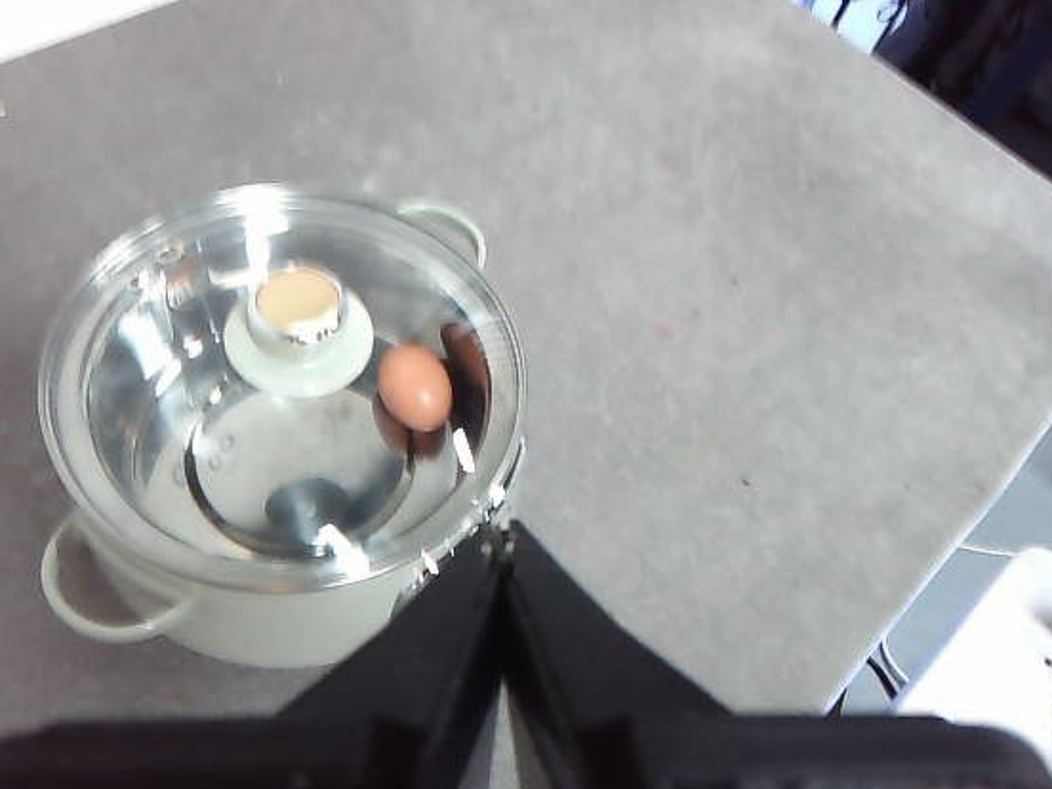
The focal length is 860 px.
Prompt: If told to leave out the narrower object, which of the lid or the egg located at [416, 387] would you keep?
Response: The lid

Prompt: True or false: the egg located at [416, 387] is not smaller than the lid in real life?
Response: False

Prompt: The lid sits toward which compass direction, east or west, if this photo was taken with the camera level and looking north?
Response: West

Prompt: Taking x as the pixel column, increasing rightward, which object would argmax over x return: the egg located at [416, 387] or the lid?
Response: The egg

